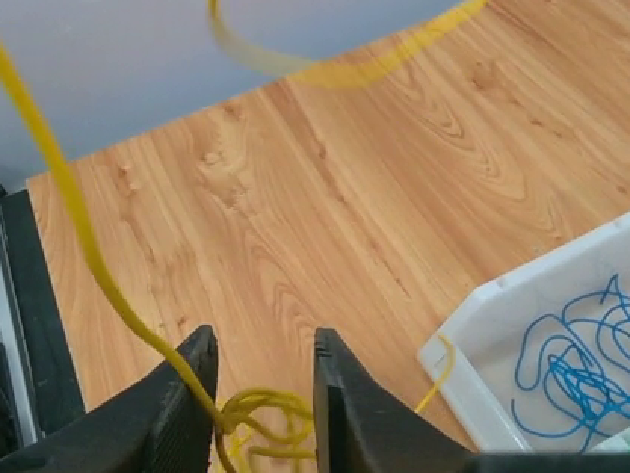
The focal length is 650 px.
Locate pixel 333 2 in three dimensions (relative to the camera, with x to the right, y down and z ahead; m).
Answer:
(0.018, -0.235, 0.662)

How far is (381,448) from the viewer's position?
7.9 centimetres

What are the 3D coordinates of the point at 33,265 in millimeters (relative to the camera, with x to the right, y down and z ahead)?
(-244, 25, 554)

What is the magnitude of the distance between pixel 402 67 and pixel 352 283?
25.1cm

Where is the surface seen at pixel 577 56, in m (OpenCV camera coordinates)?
(0.249, -0.170, 0.628)

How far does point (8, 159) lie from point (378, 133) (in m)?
0.365

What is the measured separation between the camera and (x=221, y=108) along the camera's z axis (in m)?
0.634

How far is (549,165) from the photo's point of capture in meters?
0.554

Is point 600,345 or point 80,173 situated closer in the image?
point 600,345

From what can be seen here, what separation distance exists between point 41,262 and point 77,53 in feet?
0.632

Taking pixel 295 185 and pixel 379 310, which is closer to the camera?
pixel 379 310

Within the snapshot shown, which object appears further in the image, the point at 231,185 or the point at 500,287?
the point at 231,185

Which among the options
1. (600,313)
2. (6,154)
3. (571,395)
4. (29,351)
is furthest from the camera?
(6,154)

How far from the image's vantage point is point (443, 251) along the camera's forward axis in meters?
0.513

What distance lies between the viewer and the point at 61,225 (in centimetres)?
56.6

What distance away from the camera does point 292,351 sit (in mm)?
474

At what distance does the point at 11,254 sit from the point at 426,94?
405 mm

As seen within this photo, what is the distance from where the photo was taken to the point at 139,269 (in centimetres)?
53.0

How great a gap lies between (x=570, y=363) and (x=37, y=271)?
1.409ft

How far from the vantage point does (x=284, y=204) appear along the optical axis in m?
0.556

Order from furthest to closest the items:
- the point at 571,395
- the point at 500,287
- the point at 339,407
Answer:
the point at 571,395, the point at 500,287, the point at 339,407

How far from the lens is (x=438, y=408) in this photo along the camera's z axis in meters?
0.427

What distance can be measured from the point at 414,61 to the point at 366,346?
1.028 ft
